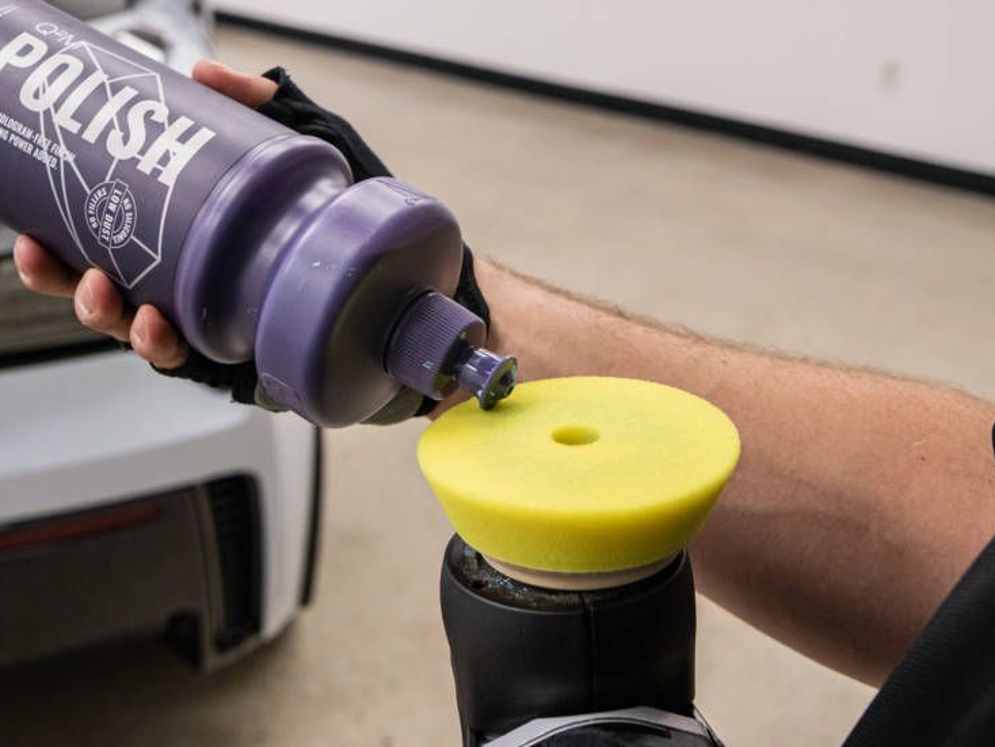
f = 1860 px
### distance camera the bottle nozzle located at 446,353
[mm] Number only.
643

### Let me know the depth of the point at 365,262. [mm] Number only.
636

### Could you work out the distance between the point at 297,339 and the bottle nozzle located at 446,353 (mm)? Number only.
52

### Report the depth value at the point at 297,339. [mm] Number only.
638

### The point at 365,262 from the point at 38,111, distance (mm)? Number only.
164

